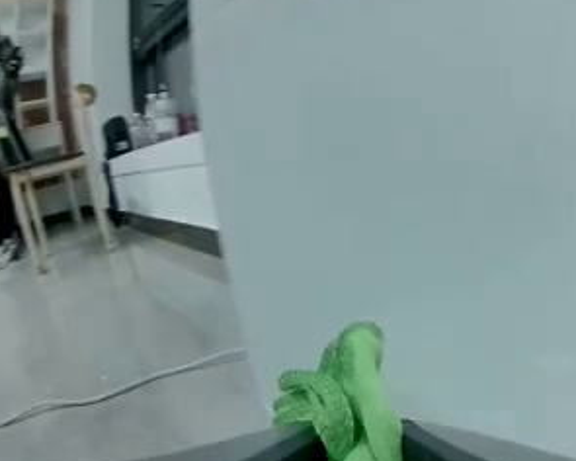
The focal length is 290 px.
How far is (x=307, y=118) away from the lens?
0.146m

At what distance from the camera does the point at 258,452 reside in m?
0.069

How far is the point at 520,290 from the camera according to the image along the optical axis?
0.292 feet

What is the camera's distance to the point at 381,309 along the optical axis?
14.0cm

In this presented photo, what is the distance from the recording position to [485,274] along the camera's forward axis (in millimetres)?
99

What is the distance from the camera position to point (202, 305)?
658mm

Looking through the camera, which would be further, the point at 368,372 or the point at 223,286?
the point at 223,286

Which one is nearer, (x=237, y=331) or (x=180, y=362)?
(x=180, y=362)

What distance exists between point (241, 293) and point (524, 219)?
20.4 centimetres

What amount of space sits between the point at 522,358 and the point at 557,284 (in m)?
0.039

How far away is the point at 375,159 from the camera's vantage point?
0.408ft

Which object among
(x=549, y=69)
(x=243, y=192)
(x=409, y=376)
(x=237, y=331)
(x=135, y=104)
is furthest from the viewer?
(x=135, y=104)

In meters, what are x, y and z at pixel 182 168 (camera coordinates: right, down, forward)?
(-0.352, -0.206, 1.004)

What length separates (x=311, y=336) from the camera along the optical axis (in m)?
0.188

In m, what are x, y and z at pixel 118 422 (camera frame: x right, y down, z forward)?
(-0.252, 0.252, 0.349)

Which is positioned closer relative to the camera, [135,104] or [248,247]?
[248,247]

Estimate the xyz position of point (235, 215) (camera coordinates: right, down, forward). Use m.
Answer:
(-0.037, -0.010, 0.211)

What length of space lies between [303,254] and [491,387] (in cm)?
12.4

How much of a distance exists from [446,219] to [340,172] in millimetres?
55

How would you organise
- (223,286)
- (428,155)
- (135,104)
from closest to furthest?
(428,155)
(223,286)
(135,104)

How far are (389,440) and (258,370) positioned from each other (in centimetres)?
20.4

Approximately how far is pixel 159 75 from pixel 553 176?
212.8cm

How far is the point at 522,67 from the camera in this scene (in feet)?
0.247
